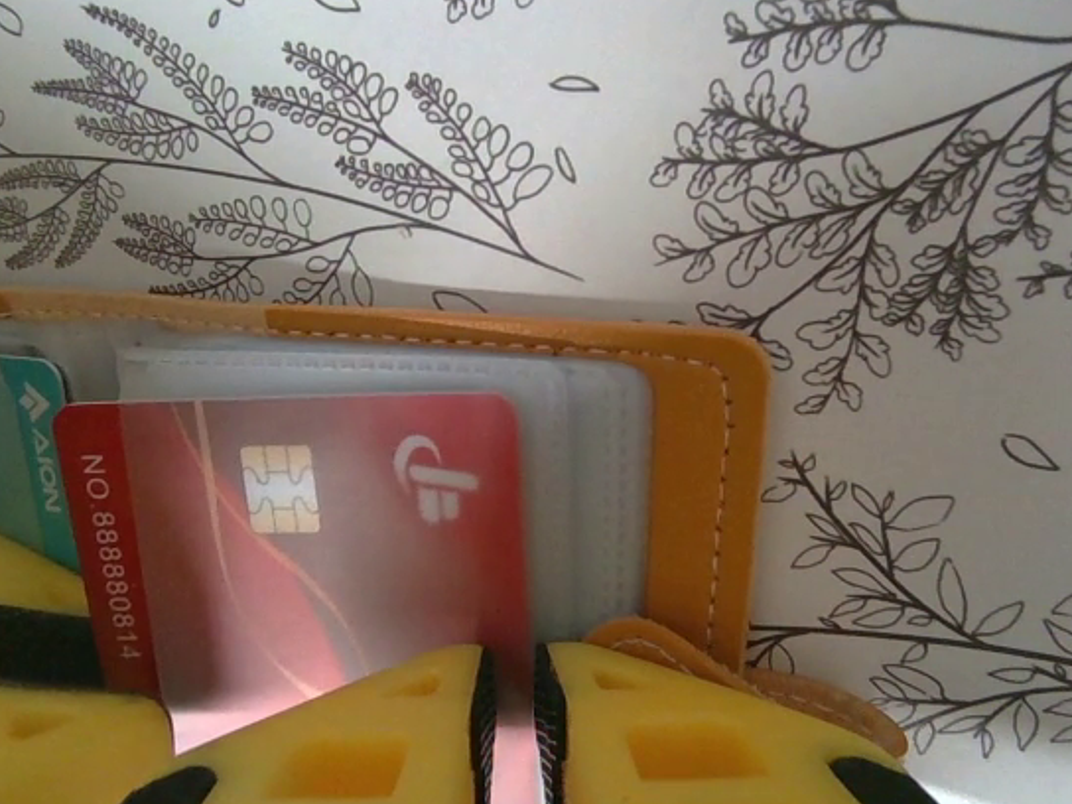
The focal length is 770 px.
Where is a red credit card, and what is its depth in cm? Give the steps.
Position in the image: (280, 546)
Opposite edges: (82, 578), (523, 551)
Size in the image = sqrt((523 - 82)^2 + (578 - 551)^2) = 442 px
Real size: about 5.4 cm
Distance from the camera = focal length * real size / size in the image = 770 * 5.4 / 442 = 9.4 cm
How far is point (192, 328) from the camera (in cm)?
9.6
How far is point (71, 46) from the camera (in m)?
0.10
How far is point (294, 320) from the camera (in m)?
0.09
